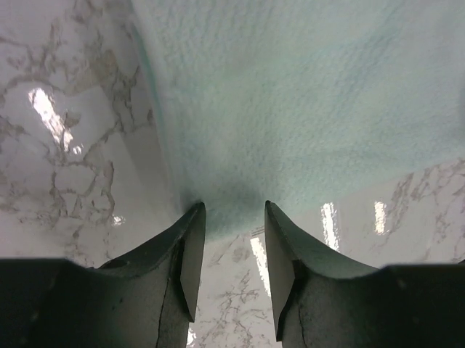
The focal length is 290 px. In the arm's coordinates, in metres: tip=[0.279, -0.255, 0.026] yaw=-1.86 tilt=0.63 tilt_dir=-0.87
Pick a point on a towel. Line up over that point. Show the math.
Towel: pixel (296, 104)
Spot straight below the gripper: (222, 197)
Offset right in the picture ≈ 0.043 m
Offset up in the picture ≈ 0.051 m
Picture right, in the arm's axes = (cos(yaw), sin(yaw)) = (cos(-1.86), sin(-1.86)) = (-0.285, -0.958)
Picture up, in the arm's axes = (-sin(yaw), cos(yaw)) = (0.958, -0.285)
Move = offset right × picture right + offset up × picture up = 0.043 × (-0.285, -0.958) + 0.051 × (0.958, -0.285) = (0.037, -0.056) m
Target = tip + move = (0.279, -0.255) + (0.037, -0.056) = (0.316, -0.311) m
Distance to move = √(0.037² + (-0.056)²) = 0.067 m
Lined up already (within 0.02 m)? 0.067 ≥ 0.02, so no
